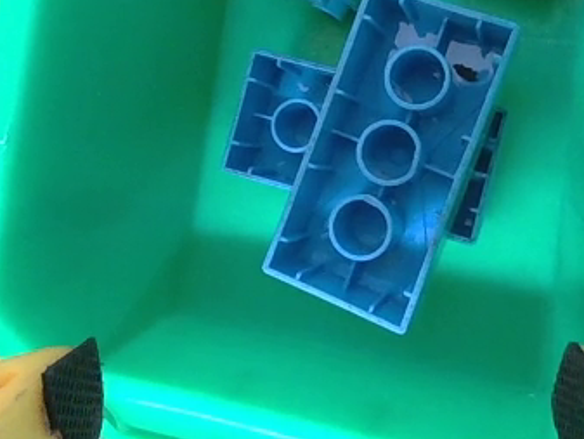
the green container @ (28, 47) left/right of gripper: left
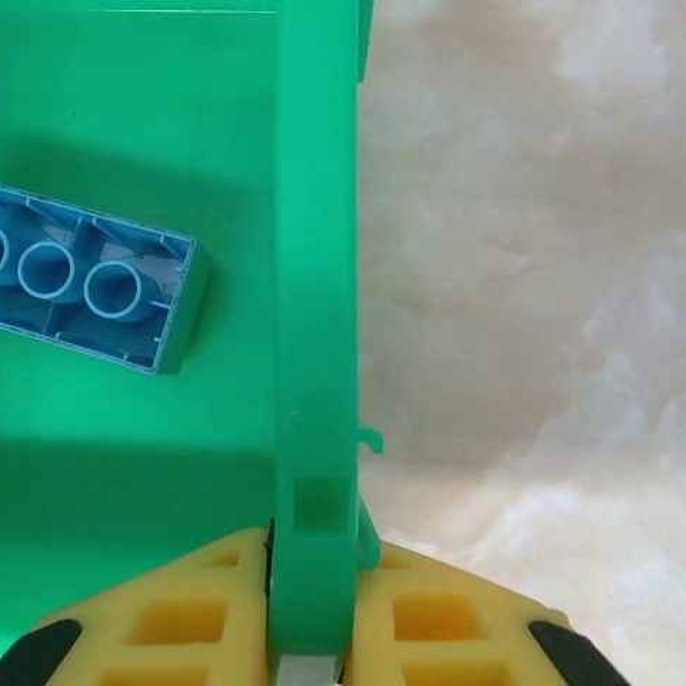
the blue brick @ (47, 270) left/right of gripper: left
